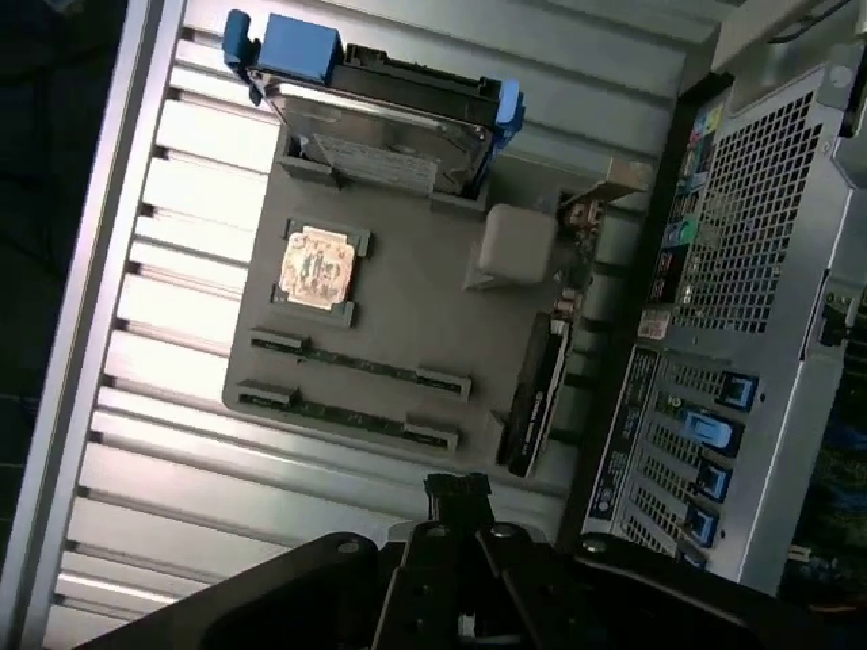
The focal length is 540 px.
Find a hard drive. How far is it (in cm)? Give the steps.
Pixel: (420, 129)
Opposite edges: (235, 73), (500, 149)
Span in the image = sqrt((500 - 235)^2 + (149 - 73)^2) = 276 px
Physical span: about 11.3 cm
Distance from the camera = focal length * physical span / span in the image = 540 * 11.3 / 276 = 22.1 cm
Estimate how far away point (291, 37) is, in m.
0.198
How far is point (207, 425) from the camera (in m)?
0.364
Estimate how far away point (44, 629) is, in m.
0.372
